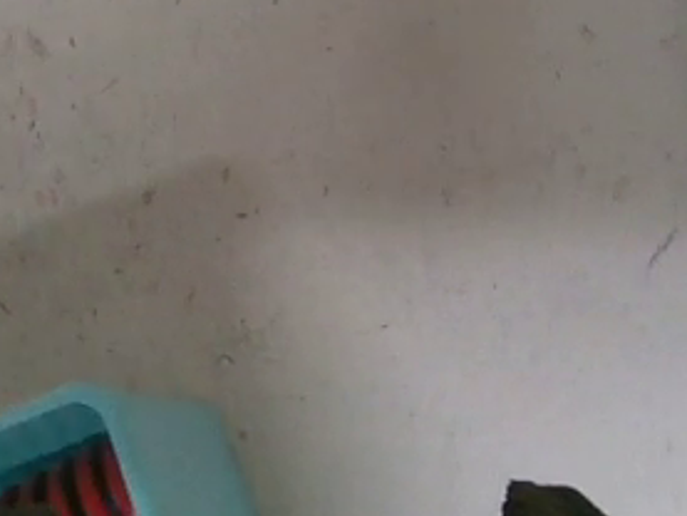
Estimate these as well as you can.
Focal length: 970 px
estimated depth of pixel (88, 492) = 19.4 cm
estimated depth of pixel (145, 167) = 22.7 cm
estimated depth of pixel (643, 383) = 20.8 cm
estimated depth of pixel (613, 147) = 21.2 cm
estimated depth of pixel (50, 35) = 23.3 cm
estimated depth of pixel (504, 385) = 21.2 cm
